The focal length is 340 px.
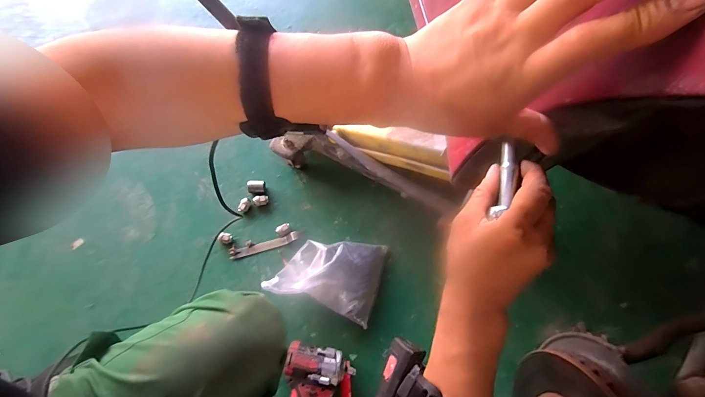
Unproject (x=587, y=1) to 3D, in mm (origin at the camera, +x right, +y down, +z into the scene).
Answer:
(110, -92, 158)

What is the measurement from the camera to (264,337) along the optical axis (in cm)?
40.6

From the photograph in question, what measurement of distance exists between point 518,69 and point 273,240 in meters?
0.68

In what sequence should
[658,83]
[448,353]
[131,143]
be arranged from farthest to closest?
[448,353]
[131,143]
[658,83]

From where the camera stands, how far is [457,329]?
0.934 ft

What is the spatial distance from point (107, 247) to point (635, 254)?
1.24 meters

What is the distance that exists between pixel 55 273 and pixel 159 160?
0.33 m

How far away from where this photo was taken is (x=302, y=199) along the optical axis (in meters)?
0.82

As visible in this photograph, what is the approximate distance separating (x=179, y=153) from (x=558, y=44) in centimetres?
87.7

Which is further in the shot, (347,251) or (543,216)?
(347,251)

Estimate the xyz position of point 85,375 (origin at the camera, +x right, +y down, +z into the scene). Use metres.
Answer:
(-0.322, 0.214, 0.406)

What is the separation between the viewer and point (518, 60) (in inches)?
7.45

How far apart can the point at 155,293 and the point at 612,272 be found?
1.05 m

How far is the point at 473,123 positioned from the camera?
0.774ft

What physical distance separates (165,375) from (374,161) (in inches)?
20.16

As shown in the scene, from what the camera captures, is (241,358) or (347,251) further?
(347,251)

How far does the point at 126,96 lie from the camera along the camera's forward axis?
22.5 centimetres

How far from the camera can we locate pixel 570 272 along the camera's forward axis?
0.81 m

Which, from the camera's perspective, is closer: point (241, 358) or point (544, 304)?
point (241, 358)

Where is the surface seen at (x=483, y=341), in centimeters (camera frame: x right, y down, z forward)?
(11.2, 12.2, 28.7)

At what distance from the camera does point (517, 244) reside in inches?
10.31

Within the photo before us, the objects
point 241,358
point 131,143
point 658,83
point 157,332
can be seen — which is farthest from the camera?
point 157,332

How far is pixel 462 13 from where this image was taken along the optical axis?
0.700ft
